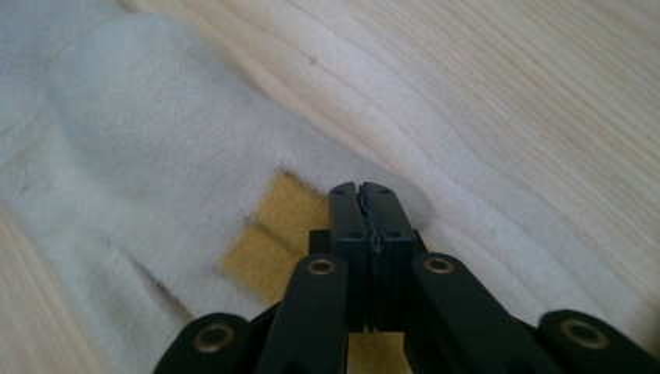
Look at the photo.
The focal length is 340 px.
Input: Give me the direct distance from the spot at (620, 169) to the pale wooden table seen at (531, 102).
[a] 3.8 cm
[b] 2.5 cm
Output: a
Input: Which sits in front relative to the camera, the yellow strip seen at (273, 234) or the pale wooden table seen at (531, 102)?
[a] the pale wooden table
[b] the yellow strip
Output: b
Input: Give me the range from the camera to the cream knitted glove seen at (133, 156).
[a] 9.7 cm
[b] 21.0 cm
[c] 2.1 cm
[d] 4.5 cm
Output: a
